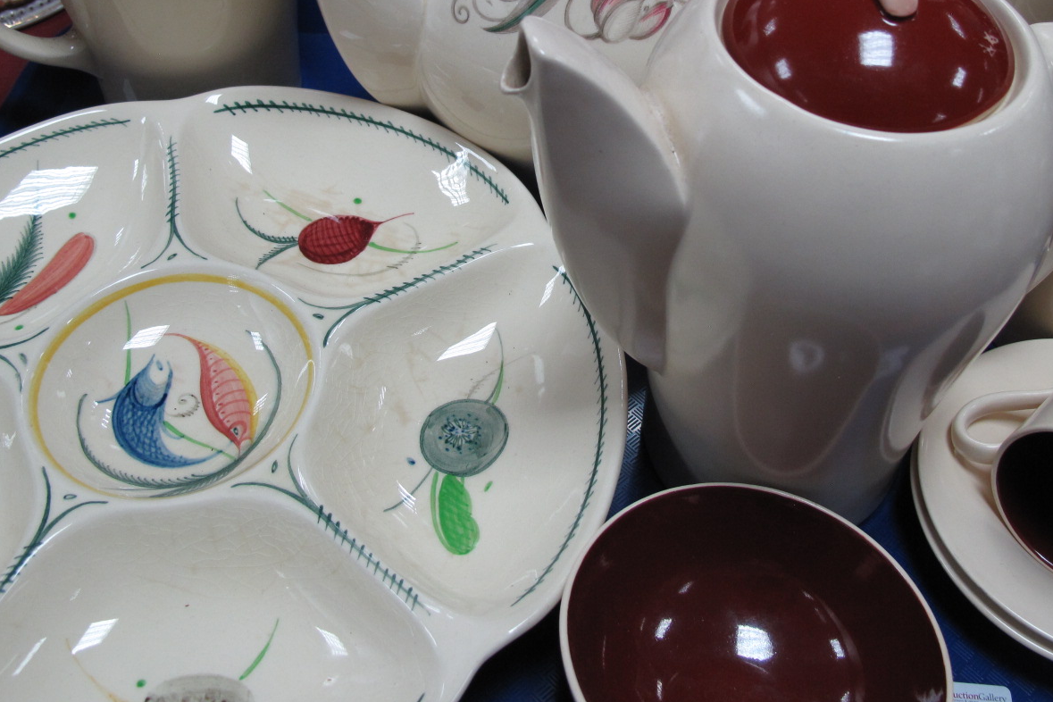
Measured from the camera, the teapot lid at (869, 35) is 36.0 cm away.
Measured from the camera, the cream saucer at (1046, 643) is 43.4 cm away.
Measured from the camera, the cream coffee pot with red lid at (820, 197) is 34.4 cm away.
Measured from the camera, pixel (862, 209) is 34.3 cm away.
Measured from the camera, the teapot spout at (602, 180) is 36.2 cm away.
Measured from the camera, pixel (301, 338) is 51.5 cm away.
